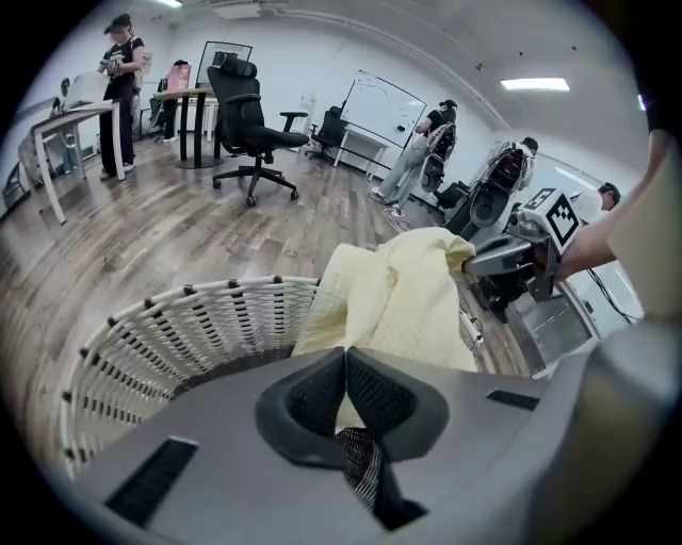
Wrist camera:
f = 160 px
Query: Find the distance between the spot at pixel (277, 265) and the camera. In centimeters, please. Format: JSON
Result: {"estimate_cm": 68.3}
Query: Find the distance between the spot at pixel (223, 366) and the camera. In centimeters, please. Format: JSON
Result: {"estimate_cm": 17.7}
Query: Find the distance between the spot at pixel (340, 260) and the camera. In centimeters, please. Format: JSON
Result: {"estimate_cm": 15.4}
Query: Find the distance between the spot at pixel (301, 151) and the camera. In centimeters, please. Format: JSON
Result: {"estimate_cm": 274.5}
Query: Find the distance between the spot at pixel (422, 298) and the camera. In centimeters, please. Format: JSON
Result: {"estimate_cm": 12.2}
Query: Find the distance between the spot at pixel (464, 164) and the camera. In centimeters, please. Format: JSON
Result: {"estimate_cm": 279.3}
